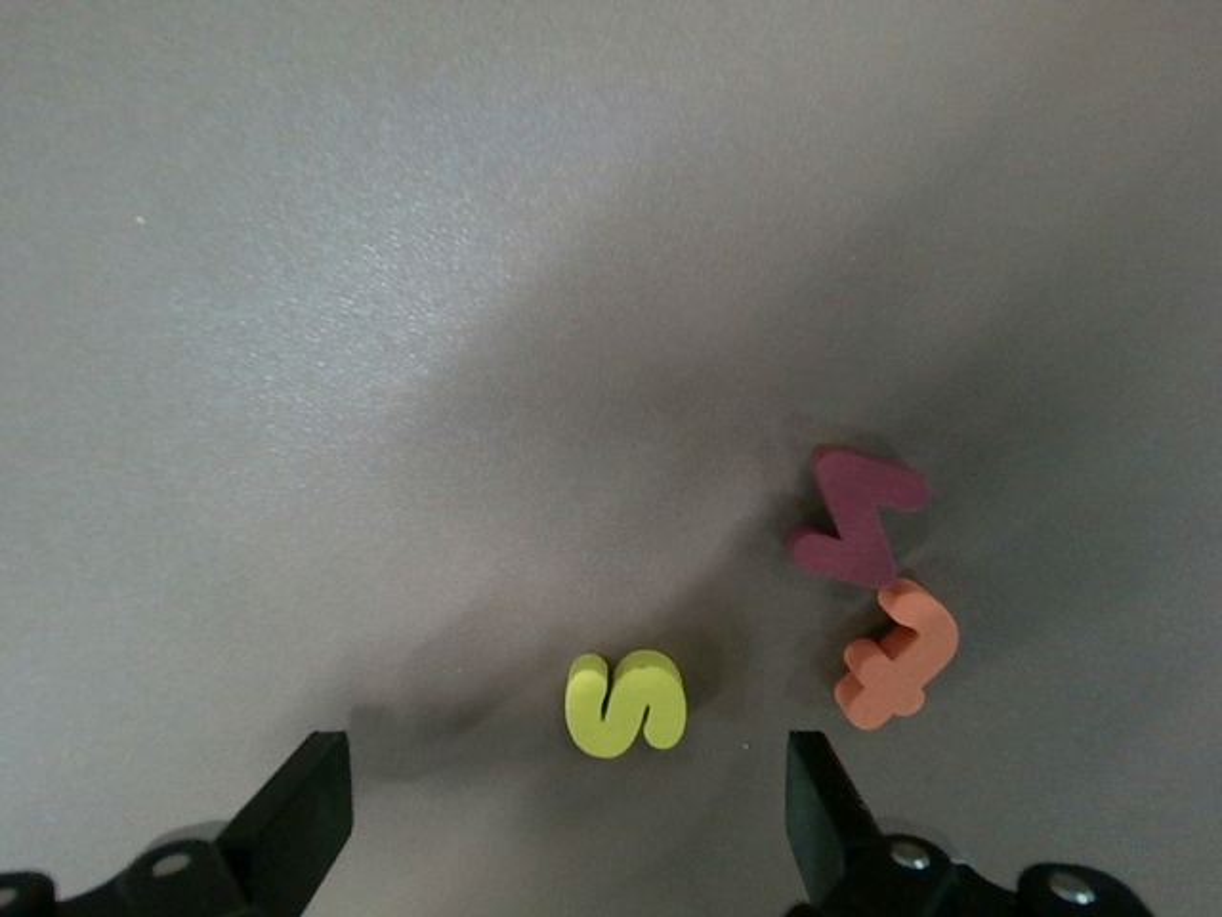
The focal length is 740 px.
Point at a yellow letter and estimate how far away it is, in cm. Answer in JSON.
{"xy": [604, 725], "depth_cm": 14.9}
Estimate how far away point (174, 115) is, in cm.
13.1
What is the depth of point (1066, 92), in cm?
13.5
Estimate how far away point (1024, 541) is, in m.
0.152
